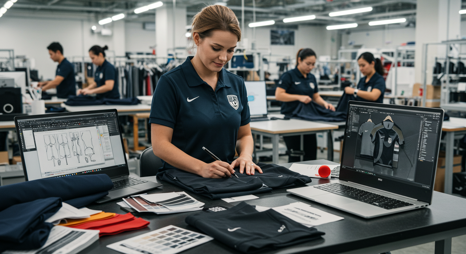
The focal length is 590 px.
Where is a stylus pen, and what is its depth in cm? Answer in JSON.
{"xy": [215, 158], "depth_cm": 185.6}
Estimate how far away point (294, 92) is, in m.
4.154
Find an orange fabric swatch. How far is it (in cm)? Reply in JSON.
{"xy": [88, 219], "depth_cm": 147.4}
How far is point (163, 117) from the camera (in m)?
1.820
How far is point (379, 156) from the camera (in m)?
1.713
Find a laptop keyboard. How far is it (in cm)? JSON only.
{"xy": [363, 196], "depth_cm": 167.7}
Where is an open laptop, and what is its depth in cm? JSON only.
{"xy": [383, 161], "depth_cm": 170.2}
